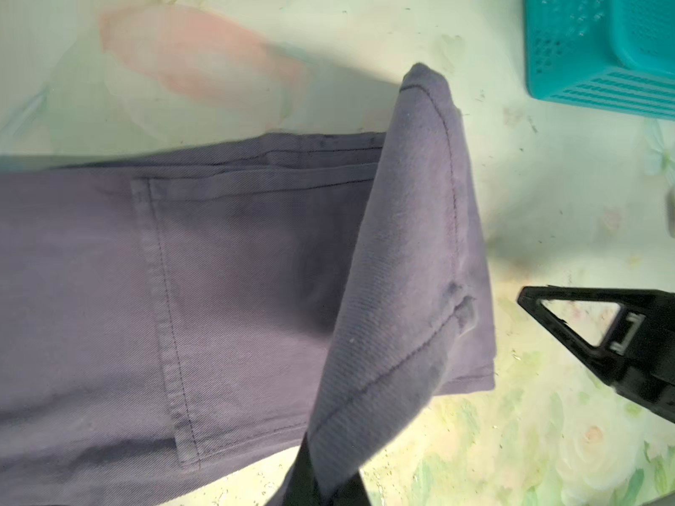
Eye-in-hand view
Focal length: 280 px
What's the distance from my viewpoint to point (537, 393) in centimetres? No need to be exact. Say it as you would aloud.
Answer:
thirty-four centimetres
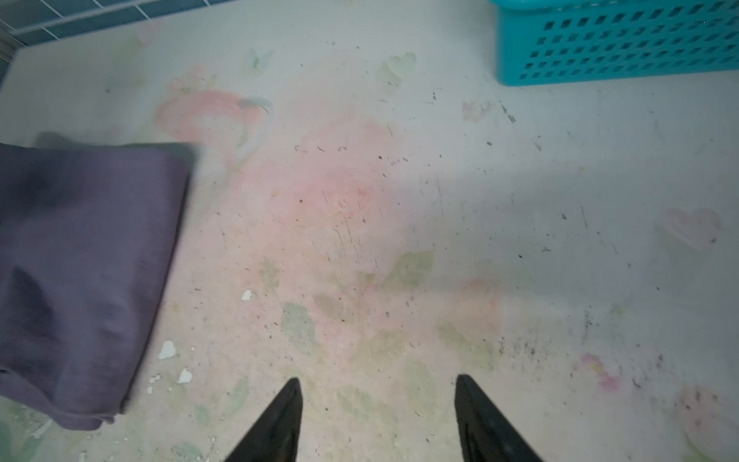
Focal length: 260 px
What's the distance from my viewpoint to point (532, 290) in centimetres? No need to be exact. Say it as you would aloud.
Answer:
twenty-two centimetres
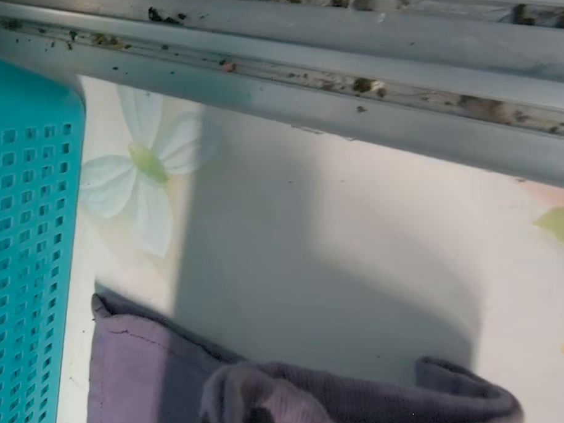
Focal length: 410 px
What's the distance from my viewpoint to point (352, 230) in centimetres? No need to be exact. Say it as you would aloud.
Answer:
nineteen centimetres
